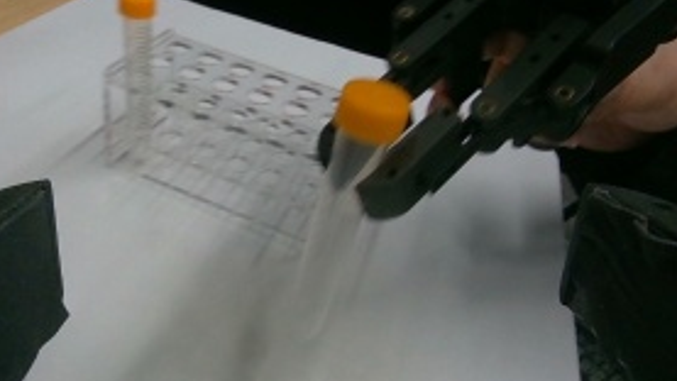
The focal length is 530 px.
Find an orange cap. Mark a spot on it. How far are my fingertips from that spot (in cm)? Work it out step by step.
Where the fingertips would meet: pixel (306, 219), depth ≈ 11.4 cm
Orange cap: pixel (370, 116), depth ≈ 15.3 cm
Forward = object depth − fingertip depth = 15.3 − 11.4 = 3.9 cm
Right of the fingertips ≈ 2.2 cm
Down from the fingertips ≈ -2.7 cm
Distance = √(forward² + right² + down²) = √(3.9² + 2.2² + (-2.7)²) = 5.2 cm
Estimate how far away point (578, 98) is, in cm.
15.8
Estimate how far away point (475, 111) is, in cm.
16.6
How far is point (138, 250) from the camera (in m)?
0.313
